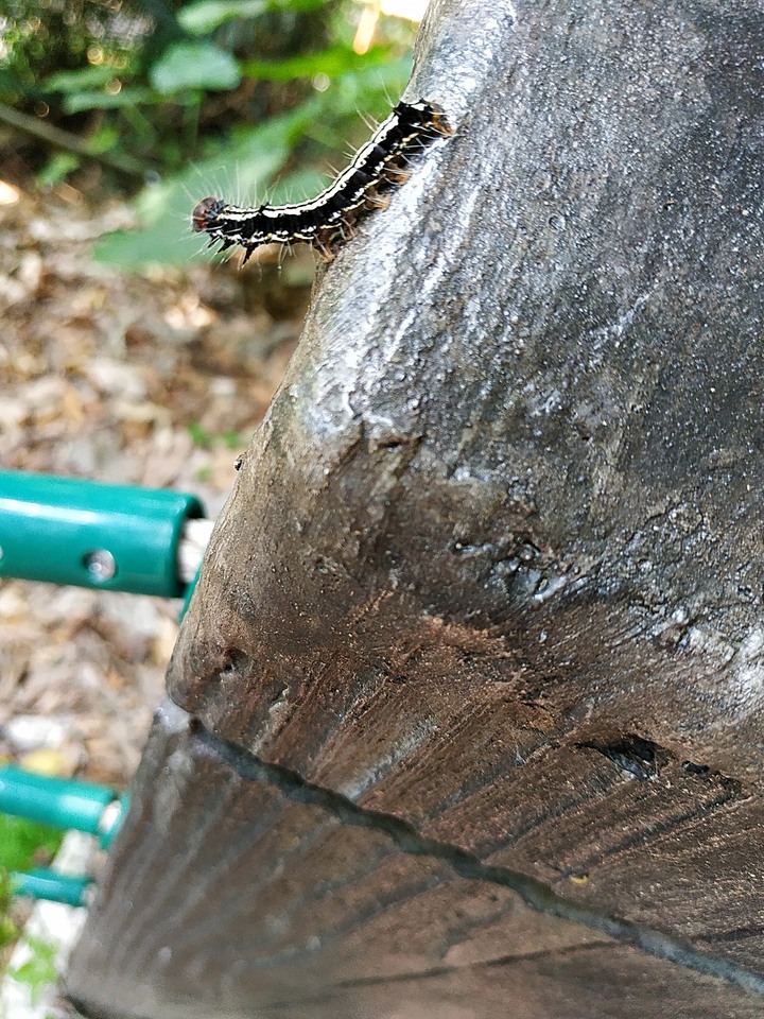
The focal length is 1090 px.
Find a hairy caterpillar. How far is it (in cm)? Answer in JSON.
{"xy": [335, 197], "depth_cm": 16.2}
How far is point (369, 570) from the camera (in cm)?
15.5
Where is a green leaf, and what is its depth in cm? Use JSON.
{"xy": [190, 187], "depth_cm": 47.9}
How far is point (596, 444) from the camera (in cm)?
15.2
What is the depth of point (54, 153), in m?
0.617
